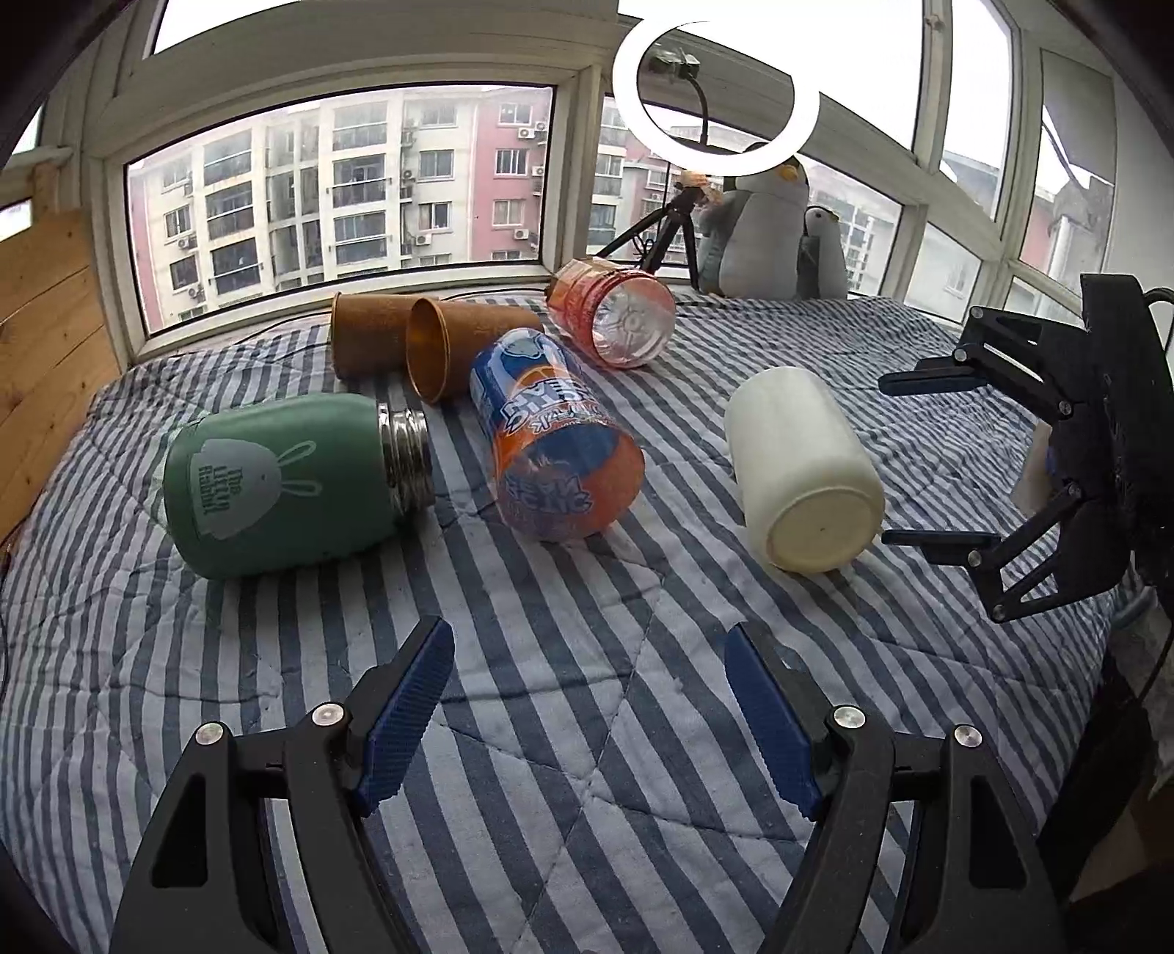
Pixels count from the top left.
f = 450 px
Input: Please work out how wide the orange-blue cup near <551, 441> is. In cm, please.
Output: About 5.6 centimetres.
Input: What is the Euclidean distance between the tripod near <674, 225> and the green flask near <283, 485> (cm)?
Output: The distance is about 57.5 centimetres.
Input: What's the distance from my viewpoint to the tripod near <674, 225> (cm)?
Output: Somewhere near 52.3 centimetres.
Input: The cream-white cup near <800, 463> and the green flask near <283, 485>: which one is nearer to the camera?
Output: Pretty sure it's the green flask.
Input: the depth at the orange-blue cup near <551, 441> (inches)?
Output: Approximately 7.0 inches.
